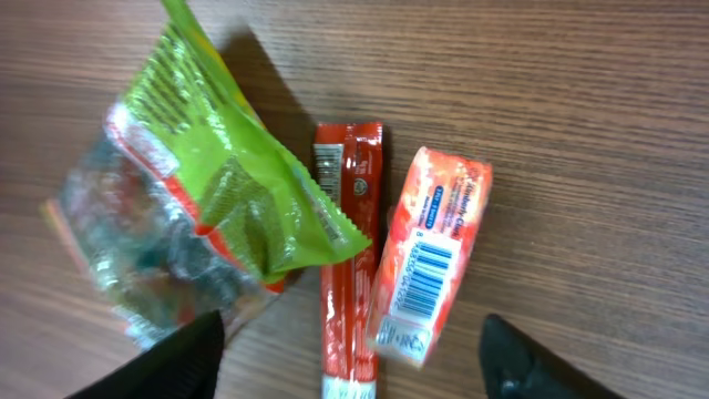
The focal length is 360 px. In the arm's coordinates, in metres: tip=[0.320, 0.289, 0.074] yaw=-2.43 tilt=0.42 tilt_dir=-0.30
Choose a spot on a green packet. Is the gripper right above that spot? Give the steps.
Green packet: pixel (185, 128)
Spot straight below the gripper: (372, 290)
Gap right in the image: about -0.095 m
Gap up in the image: about 0.062 m
Image right, in the arm's axes = (cos(yaw), sin(yaw)) = (cos(-2.43), sin(-2.43)) = (-0.757, -0.653)
Image up, in the arm's axes = (-sin(yaw), cos(yaw)) = (0.653, -0.757)
Move = gap right * image right + gap up * image up = -0.095 * (-0.757, -0.653) + 0.062 * (0.653, -0.757) = (0.112, 0.015) m
New position = tip + move = (0.320, 0.289) + (0.112, 0.015) = (0.432, 0.304) m
Length of the move = sqrt(0.112^2 + 0.015^2) = 0.113 m
Lined up (within 0.02 m)? 0.113 >= 0.02, so no
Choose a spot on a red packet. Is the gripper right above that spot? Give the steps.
Red packet: pixel (449, 181)
Spot straight below the gripper: (372, 290)
Gap right in the image: about 0.025 m
Gap up in the image: about 0.039 m
Image right, in the arm's axes = (cos(yaw), sin(yaw)) = (cos(-2.43), sin(-2.43)) = (-0.757, -0.653)
Image up, in the arm's axes = (-sin(yaw), cos(yaw)) = (0.653, -0.757)
Move = gap right * image right + gap up * image up = 0.025 * (-0.757, -0.653) + 0.039 * (0.653, -0.757) = (0.007, -0.046) m
New position = tip + move = (0.320, 0.289) + (0.007, -0.046) = (0.327, 0.243) m
Length of the move = sqrt(0.007^2 + (-0.046)^2) = 0.047 m
Lined up (within 0.02 m)? 0.047 >= 0.02, so no
